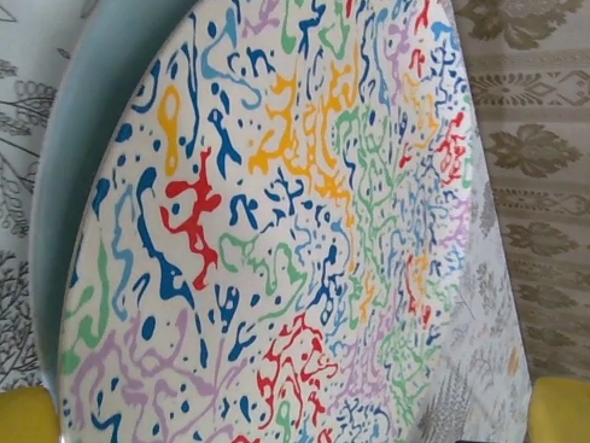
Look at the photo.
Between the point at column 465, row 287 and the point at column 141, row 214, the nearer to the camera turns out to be the point at column 141, row 214.
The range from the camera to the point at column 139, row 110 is 3.9 in.
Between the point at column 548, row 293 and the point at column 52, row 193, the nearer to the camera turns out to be the point at column 52, row 193.
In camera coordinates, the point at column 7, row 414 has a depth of 3.1 in.
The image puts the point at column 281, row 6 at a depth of 5.5 in.
